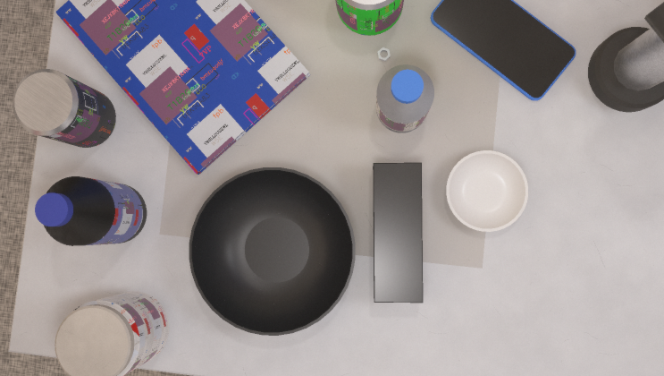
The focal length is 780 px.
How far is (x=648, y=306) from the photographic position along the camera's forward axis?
835 mm

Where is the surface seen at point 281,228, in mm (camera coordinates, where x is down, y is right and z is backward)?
(45, -55, -855)

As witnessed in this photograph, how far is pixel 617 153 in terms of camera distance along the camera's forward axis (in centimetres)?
84.5

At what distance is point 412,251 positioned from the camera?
79.8 centimetres

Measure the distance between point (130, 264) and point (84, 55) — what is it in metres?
0.242

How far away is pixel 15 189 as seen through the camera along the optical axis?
1783mm

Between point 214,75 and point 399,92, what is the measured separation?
23.4 centimetres

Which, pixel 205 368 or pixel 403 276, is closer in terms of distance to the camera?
pixel 403 276

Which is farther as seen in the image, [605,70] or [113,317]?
[605,70]

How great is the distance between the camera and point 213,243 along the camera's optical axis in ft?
2.761

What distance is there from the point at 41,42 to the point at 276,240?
1191 millimetres

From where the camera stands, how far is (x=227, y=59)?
0.857m

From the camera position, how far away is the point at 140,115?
34.40 inches

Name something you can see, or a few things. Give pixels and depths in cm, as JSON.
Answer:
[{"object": "block", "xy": [398, 233], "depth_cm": 80.0}, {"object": "can", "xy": [63, 109], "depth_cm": 75.4}, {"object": "bottle", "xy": [91, 211], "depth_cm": 72.4}, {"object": "phone", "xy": [502, 35], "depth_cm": 84.9}]

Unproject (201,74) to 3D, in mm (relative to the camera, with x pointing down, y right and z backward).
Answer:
(-125, -144, -857)

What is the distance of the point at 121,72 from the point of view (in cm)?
86.2

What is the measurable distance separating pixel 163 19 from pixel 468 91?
13.67 inches

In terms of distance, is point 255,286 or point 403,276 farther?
point 255,286
